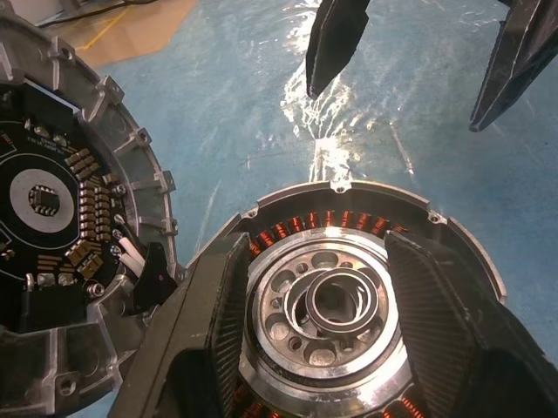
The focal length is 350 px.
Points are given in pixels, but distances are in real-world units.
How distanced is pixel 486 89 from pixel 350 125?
9.9 cm

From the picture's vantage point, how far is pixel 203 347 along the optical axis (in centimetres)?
6.1

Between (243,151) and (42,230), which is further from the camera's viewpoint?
(243,151)

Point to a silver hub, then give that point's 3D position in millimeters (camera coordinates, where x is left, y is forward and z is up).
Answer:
(324, 306), at (-14, 104, -29)

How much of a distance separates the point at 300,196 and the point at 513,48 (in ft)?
0.28

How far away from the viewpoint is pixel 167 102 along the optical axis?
31.5 centimetres

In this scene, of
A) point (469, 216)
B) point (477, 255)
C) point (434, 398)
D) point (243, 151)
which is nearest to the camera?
point (434, 398)

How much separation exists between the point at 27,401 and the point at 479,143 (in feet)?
0.64

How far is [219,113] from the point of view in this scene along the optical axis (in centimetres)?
27.1

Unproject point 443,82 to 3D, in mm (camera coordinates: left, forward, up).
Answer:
(-105, 219, 84)

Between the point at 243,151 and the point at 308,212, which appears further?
the point at 243,151

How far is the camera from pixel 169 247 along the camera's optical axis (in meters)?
0.11

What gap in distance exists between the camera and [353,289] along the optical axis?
0.10 metres

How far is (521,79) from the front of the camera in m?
0.11

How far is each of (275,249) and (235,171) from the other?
0.10 metres

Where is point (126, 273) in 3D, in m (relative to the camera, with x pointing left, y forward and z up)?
(0.043, 0.095, -0.018)

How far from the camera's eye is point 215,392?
0.213 feet

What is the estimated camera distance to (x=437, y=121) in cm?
19.2
